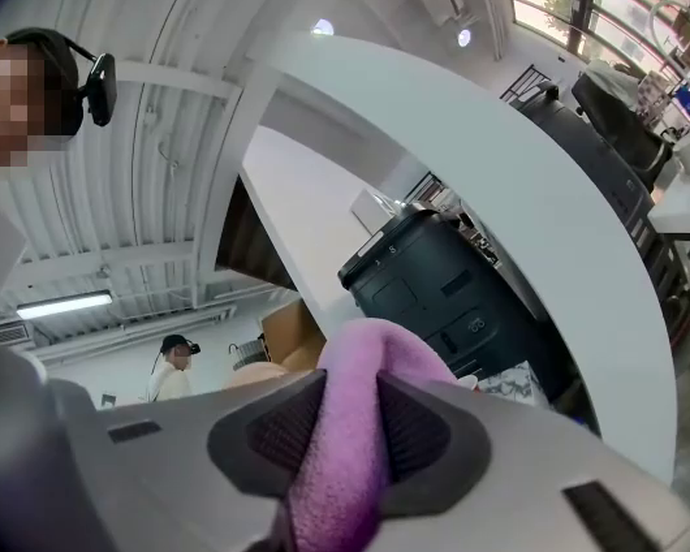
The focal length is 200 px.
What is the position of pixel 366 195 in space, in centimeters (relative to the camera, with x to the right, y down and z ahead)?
(20.7, -77.9, 182.4)

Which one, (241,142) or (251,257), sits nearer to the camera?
(241,142)

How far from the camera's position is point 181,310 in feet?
8.881

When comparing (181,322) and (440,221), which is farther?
(181,322)

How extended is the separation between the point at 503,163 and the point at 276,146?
2.407 metres

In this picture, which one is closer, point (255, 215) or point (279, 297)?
point (255, 215)

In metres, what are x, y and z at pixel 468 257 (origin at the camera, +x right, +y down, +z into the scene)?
(0.428, -0.065, 0.615)

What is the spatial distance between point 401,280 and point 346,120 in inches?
166.86

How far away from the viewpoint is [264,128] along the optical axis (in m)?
2.207

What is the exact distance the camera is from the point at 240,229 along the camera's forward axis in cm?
199.0

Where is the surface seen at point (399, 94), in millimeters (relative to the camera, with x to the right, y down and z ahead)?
(124, -428, 355)

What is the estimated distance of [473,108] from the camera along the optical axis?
10.62 inches

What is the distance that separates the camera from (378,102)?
0.391 meters

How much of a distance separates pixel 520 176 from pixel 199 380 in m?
3.711

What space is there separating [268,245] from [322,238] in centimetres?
125.0

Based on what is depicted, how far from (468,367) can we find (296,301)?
832 mm

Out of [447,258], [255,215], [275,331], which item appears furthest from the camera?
[255,215]

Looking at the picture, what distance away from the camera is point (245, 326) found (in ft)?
10.979

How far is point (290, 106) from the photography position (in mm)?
3003

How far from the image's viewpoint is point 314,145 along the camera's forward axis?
3617 millimetres

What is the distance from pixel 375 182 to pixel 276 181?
13.684 feet

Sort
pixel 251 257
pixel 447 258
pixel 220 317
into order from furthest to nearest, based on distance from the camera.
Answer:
pixel 220 317
pixel 251 257
pixel 447 258

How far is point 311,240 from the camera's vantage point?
4.131ft
